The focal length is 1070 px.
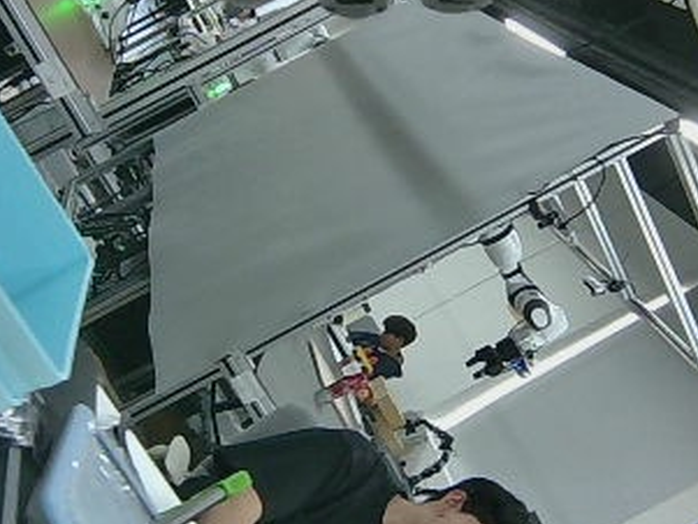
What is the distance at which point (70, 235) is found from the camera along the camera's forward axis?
0.84m

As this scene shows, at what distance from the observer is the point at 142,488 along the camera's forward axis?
103.3 cm

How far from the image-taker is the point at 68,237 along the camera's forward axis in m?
0.84

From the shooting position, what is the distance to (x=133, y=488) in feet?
3.35

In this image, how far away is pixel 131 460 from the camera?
3.402 ft

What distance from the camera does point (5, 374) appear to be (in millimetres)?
636

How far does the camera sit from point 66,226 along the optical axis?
0.84 metres

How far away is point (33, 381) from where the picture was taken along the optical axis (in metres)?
0.64
